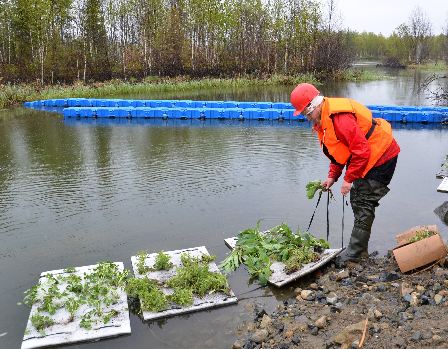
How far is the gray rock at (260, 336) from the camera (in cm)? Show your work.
Edges: (252, 335), (268, 335)
True span ≈ 11.8 cm
Span in pixels = 268 - 252 = 16 px
Focal length ≈ 370 px
Distance from the camera = focal length × true span / span in pixels = 370 × 11.8 / 16 = 272.9 cm
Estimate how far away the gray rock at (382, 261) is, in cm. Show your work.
Edges: (375, 261), (387, 259)
True span ≈ 13.0 cm
Span in pixels = √((387 - 375)² + (261 - 259)²) = 12 px
Distance from the camera = focal length × true span / span in pixels = 370 × 13.0 / 12 = 400.8 cm
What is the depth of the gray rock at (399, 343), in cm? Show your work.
Edges: (392, 338), (406, 346)
True span ≈ 9.6 cm
Span in pixels = √((406 - 392)² + (346 - 338)²) = 16 px
Distance from the camera = focal length × true span / span in pixels = 370 × 9.6 / 16 = 222.0 cm
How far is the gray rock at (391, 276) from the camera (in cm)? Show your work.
Edges: (385, 281), (400, 277)
True span ≈ 14.3 cm
Span in pixels = √((400 - 385)² + (281 - 277)²) = 16 px
Distance from the camera = focal length × true span / span in pixels = 370 × 14.3 / 16 = 330.7 cm
